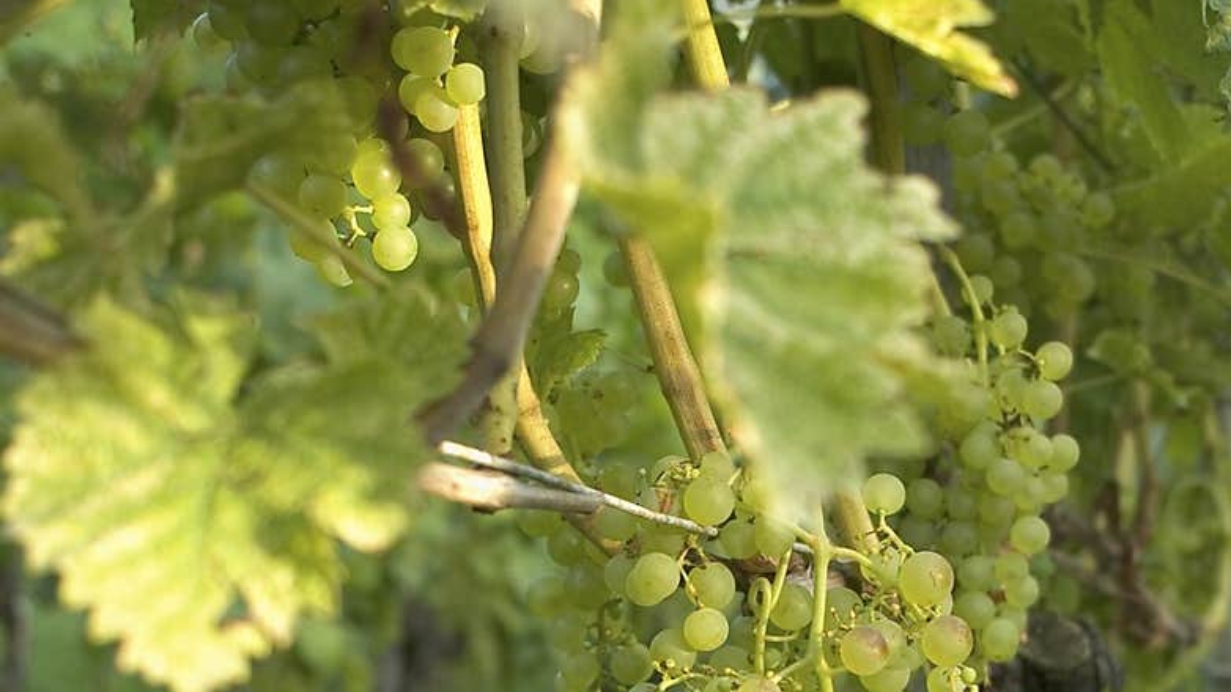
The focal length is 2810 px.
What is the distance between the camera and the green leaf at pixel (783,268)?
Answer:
70.4cm
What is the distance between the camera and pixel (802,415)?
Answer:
68.8cm
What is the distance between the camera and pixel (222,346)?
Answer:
73.6cm
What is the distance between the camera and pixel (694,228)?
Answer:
69.8cm
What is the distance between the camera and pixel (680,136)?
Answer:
70.4cm
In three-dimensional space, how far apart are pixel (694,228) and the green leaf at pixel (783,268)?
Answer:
2.4cm
